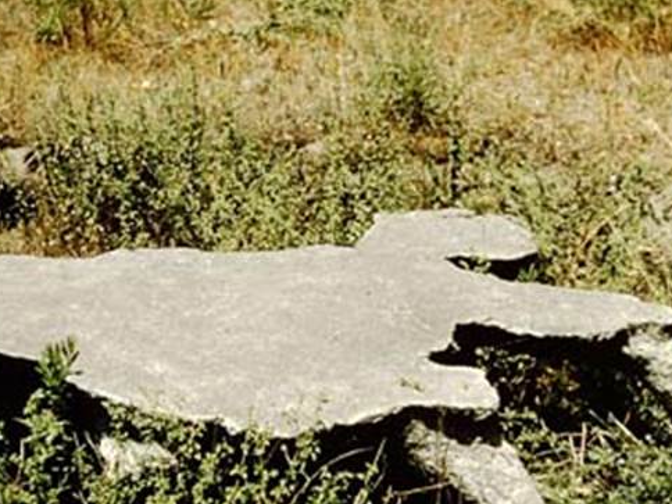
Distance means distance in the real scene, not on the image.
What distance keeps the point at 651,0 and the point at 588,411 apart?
3.15 metres

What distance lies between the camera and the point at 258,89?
7475mm

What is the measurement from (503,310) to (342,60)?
286 cm

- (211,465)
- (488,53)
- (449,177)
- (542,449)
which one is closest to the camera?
(211,465)

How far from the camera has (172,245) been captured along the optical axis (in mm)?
6534

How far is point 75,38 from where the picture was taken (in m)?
8.14

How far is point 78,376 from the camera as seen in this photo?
470 centimetres

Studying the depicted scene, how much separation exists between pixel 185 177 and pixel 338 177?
65cm

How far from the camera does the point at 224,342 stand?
4.92 m

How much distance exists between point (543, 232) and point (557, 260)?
0.12 meters

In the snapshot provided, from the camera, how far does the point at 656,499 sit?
4.84m

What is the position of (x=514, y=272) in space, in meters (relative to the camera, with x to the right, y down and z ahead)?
(0.65, 0.08, 5.70)

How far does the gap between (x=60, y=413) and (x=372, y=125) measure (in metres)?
2.65

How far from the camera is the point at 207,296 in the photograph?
5.27 metres

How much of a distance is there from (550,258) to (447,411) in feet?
5.51

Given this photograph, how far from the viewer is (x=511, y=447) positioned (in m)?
4.83

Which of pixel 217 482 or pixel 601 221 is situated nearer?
pixel 217 482

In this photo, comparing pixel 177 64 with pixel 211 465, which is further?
pixel 177 64

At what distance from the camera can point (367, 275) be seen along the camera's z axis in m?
5.37

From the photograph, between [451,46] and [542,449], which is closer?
[542,449]

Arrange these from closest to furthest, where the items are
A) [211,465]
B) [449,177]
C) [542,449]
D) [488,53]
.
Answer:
1. [211,465]
2. [542,449]
3. [449,177]
4. [488,53]

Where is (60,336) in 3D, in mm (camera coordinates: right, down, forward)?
(-881, 270, 4903)

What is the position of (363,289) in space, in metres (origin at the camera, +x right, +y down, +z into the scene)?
(0.09, 0.13, 5.27)
